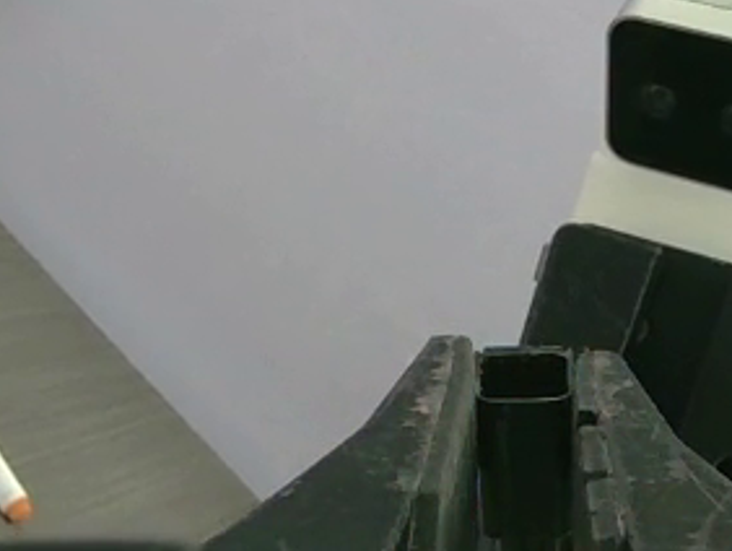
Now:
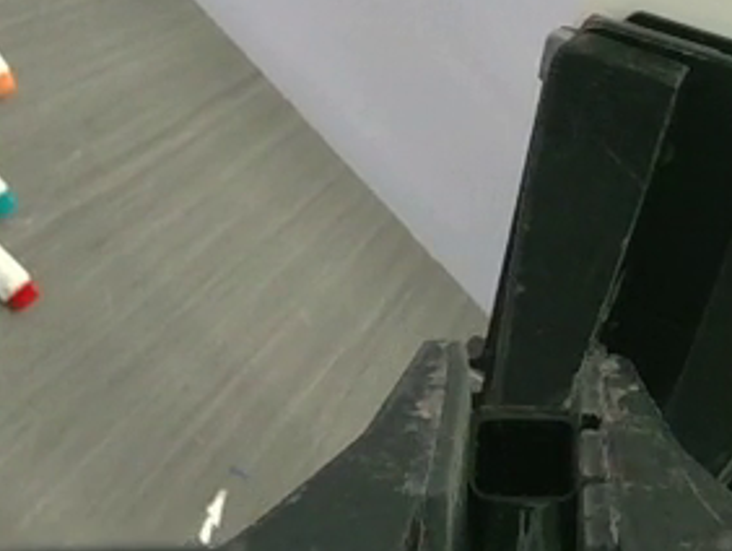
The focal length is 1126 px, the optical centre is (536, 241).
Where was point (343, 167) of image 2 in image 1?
out of view
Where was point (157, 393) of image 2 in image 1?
out of view
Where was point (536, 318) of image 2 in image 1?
moved
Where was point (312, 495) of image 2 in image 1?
on the gripper
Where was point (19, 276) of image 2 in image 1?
out of view
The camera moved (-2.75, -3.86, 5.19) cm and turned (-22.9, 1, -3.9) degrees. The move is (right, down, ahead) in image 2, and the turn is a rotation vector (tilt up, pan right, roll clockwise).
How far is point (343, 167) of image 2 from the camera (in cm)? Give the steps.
Match in image 1: out of view, so can't triangulate
Depth by eye ~ 68.5 cm
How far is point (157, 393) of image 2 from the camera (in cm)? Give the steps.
Match in image 1: out of view, so can't triangulate
Depth by eye ~ 46.4 cm
